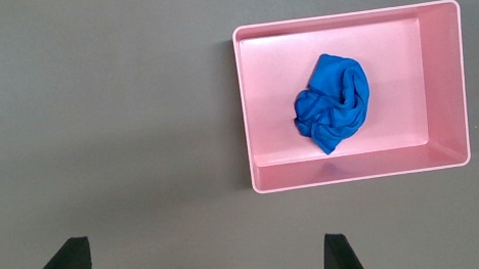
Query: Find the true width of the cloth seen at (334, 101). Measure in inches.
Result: Approximately 4.0 in.
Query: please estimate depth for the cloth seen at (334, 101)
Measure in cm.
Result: The cloth seen at (334, 101) sits about 62.0 cm away.
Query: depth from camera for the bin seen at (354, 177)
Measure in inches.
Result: Around 23.0 in.
